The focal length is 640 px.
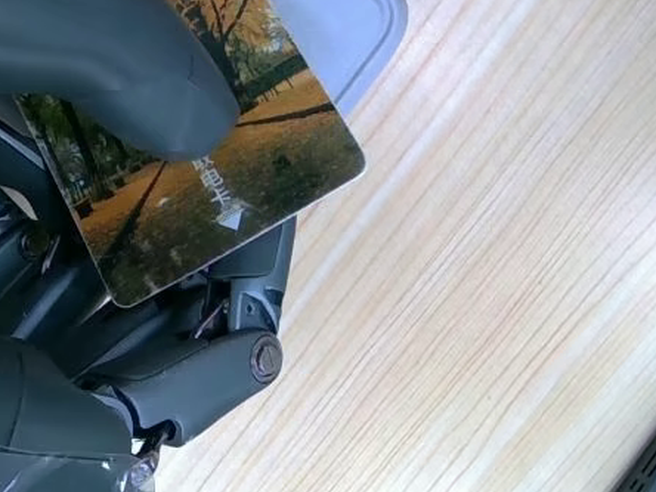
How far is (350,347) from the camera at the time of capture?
0.231 meters

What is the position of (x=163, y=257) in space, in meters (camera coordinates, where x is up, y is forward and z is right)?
(-0.002, 0.125, -0.033)

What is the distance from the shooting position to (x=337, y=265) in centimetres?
21.8

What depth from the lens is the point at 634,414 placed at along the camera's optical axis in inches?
12.02

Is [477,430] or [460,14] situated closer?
[460,14]

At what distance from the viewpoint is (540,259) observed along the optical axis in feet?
0.833

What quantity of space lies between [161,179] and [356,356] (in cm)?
12.8

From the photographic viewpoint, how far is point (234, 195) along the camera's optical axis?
128 mm

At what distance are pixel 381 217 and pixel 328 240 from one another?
0.020 meters

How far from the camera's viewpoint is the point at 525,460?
287 millimetres

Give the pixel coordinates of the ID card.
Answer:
(217,157)

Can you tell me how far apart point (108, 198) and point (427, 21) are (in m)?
0.125

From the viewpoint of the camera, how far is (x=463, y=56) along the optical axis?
8.37 inches

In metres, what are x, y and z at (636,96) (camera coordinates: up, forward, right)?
(0.054, 0.247, 0.109)

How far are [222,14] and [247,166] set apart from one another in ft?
0.104

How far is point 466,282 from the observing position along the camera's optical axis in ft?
0.797
